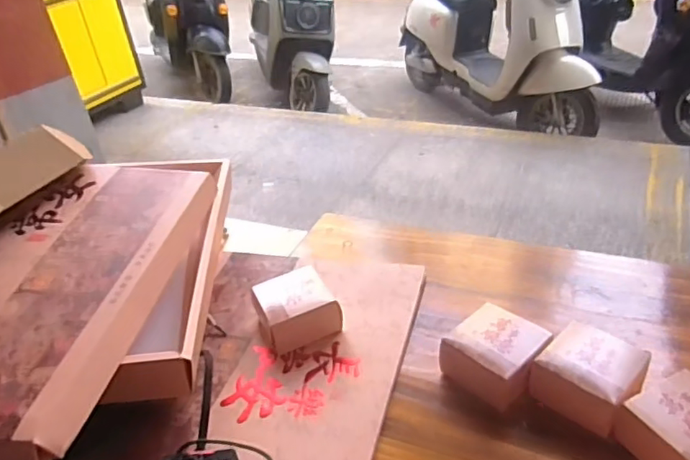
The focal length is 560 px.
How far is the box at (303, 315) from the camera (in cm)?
70.2
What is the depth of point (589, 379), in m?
0.545
